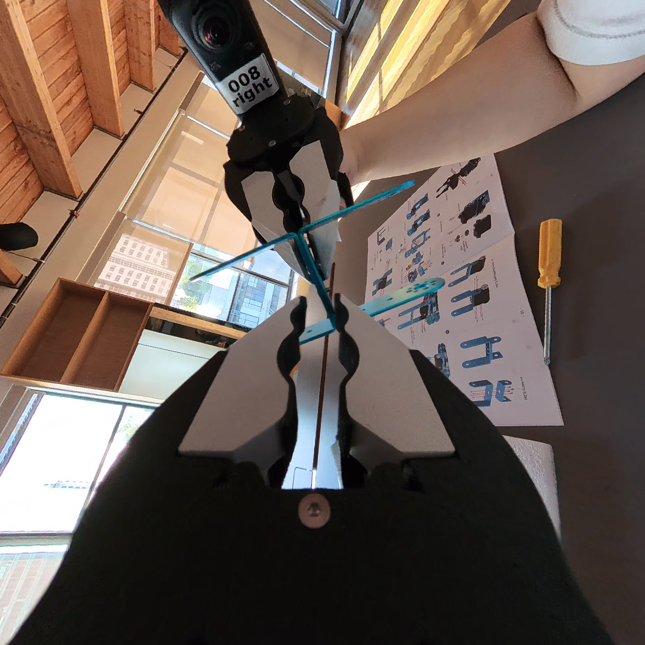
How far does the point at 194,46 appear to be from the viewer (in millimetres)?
162

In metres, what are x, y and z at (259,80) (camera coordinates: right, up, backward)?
(-0.045, 0.174, -0.194)

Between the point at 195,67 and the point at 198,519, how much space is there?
6882 millimetres

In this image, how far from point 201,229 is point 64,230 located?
5.088 ft

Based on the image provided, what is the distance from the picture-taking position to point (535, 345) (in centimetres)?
25.6

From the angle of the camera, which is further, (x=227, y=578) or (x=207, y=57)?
(x=207, y=57)

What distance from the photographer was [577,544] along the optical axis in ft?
0.646

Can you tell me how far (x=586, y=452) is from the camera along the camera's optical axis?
20.6 cm

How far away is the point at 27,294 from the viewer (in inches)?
103.00

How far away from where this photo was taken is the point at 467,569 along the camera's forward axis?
0.043 meters

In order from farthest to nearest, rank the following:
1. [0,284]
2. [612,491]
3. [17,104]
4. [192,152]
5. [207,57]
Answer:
[192,152] → [0,284] → [17,104] → [612,491] → [207,57]

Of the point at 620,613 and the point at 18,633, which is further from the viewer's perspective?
the point at 620,613

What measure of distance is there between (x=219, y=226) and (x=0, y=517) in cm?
374.5

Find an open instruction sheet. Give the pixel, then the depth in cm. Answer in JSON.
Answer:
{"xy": [488, 349], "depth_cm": 29.5}

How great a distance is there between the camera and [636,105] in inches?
9.37

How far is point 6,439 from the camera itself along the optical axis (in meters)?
2.328

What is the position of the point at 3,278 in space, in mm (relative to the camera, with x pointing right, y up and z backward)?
(-2927, 403, -2486)

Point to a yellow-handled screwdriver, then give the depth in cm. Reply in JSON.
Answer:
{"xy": [549, 251], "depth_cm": 25.5}

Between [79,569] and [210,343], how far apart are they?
356.6 centimetres
